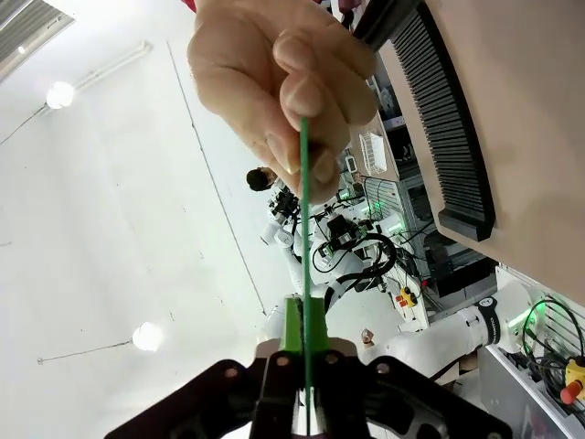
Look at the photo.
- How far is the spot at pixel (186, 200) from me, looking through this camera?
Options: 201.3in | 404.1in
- 201.3in
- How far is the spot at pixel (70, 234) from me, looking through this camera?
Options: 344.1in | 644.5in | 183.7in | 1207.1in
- 183.7in
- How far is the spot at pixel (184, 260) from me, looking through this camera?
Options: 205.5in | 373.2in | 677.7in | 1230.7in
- 205.5in
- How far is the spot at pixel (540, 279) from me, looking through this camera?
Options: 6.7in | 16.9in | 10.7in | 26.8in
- 16.9in
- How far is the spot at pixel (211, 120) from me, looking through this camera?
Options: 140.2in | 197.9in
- 197.9in
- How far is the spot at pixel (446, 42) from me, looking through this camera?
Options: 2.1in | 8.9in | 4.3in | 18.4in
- 18.4in
